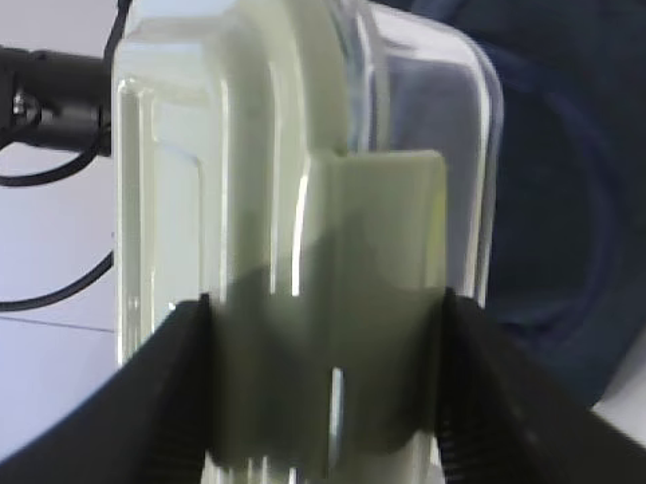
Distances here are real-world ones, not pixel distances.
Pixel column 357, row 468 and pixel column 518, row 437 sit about 36 millimetres from each other.
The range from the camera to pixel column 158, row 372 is 90 millimetres.
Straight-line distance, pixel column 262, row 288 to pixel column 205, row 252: 17 millimetres.
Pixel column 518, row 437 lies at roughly 75 millimetres from the camera.
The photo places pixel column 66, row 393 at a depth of 976 millimetres.
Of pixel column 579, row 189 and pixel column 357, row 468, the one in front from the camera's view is pixel column 357, row 468.
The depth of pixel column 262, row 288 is 103 millimetres.
